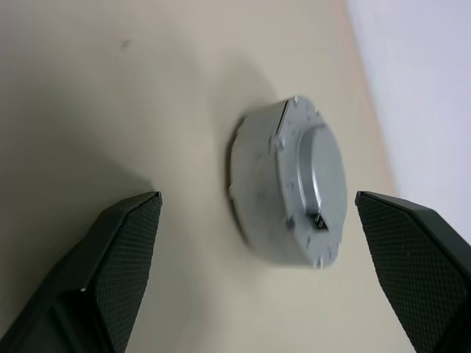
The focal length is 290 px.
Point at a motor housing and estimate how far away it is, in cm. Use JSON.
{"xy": [254, 191], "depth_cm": 12.9}
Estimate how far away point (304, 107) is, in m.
0.147
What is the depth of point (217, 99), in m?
0.145
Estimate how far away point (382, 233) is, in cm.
8.6
